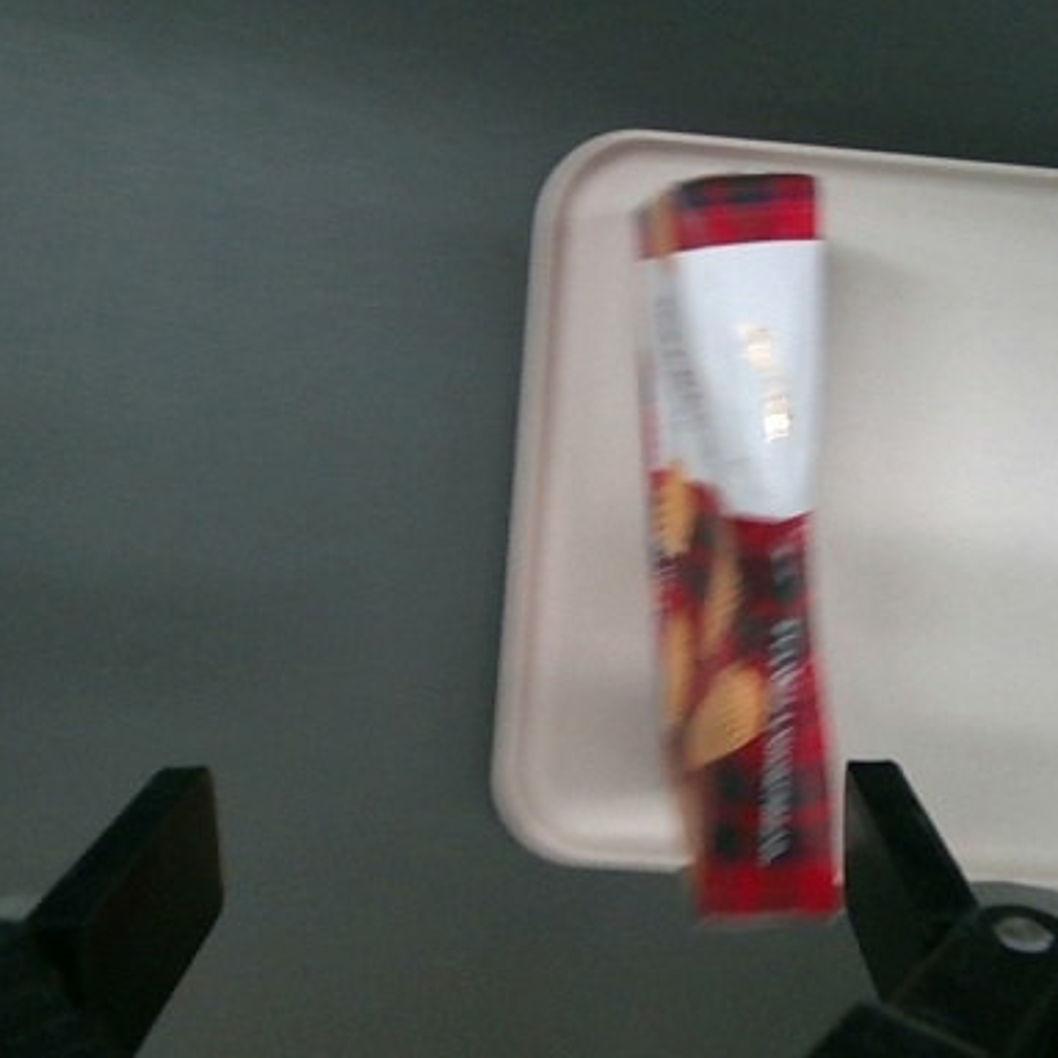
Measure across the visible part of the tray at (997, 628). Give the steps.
Actual size ≈ 26.4 cm
Edge pixels: (980, 876), (1031, 171)
Size in pixels = √((1031 − 980)² + (876 − 171)²) = 707 px
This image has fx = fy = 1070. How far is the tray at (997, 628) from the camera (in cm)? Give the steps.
Depth = focal length × actual size / size in pixels = 1070 × 26.4 / 707 = 40.0 cm
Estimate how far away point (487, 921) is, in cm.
40.4
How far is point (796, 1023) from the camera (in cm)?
41.2
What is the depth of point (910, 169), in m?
0.381
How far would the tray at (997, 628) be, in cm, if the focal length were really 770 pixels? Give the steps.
Depth = focal length × actual size / size in pixels = 770 × 26.4 / 707 = 28.8 cm
